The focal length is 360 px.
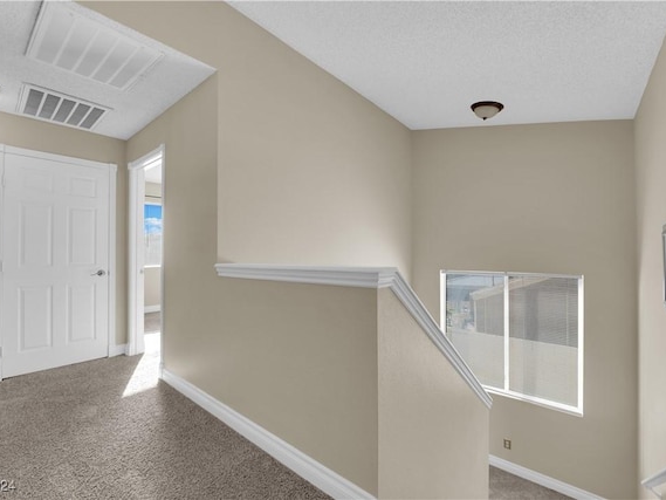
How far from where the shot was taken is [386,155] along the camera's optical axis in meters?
4.17

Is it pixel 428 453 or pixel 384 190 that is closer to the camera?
pixel 428 453

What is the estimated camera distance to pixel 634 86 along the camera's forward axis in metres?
3.04

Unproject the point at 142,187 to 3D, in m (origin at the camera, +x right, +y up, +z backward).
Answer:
(-2.00, 0.65, -3.70)

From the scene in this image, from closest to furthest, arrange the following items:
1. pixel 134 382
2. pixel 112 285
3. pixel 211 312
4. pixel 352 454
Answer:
pixel 352 454
pixel 211 312
pixel 134 382
pixel 112 285

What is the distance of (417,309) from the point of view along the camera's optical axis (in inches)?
65.1

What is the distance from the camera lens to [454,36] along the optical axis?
8.53ft

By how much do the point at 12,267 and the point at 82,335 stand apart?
2.78 feet

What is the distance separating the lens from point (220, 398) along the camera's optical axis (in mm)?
2248

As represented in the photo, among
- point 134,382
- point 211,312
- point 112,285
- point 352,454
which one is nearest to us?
point 352,454

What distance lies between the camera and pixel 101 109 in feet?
9.69

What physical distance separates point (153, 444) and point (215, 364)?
53cm

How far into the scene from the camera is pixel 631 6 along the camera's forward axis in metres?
2.16

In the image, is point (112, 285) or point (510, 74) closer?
point (510, 74)

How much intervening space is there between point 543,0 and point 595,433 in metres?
4.01

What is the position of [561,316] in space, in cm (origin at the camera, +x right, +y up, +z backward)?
(252, -74, -404)

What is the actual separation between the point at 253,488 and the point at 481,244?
142 inches

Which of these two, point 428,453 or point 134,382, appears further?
point 134,382

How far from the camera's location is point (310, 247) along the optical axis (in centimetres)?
307

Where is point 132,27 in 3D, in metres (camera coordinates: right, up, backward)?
(-1.14, 1.27, -2.02)

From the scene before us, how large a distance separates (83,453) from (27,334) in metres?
1.84

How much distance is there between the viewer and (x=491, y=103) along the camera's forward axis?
3.48m

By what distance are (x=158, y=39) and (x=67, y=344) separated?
112 inches
